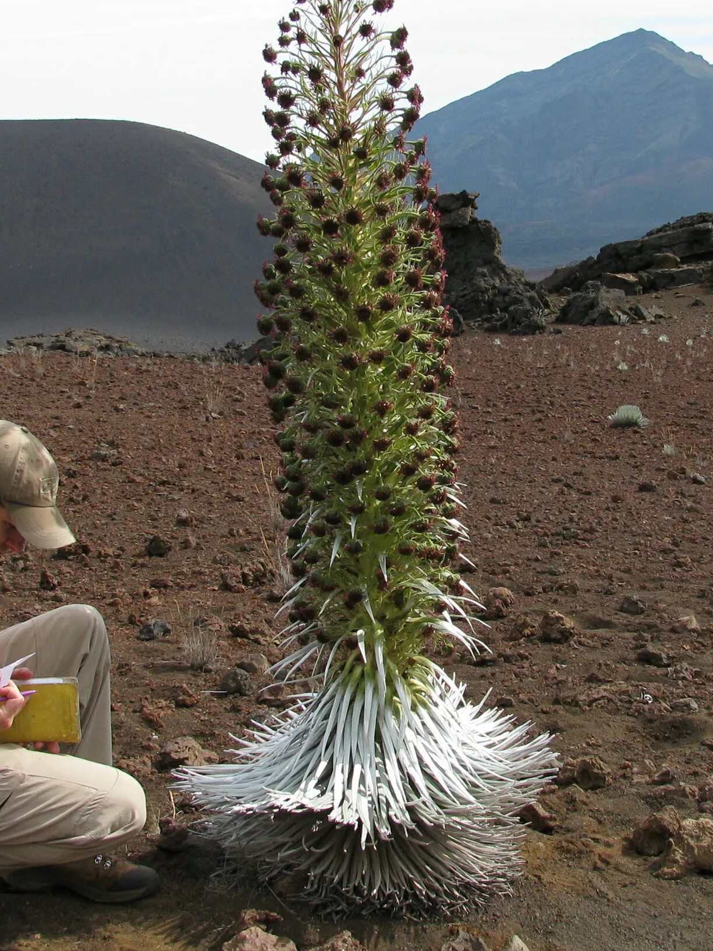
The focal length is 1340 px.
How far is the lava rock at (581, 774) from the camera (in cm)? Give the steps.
Edge pixels: (558, 773), (611, 773)
True size ~ 15.2 cm
Size in pixels = 611 - 558 = 53 px
Distance from the camera = focal length * true size / size in pixels = 1340 * 15.2 / 53 = 384.3 cm
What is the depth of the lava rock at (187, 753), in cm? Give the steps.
Edge pixels: (153, 762), (212, 754)
True size ~ 17.2 cm
Size in pixels = sqrt((212 - 153)**2 + (762 - 754)**2) = 60 px
Distance from the camera = focal length * true size / size in pixels = 1340 * 17.2 / 60 = 384.1 cm
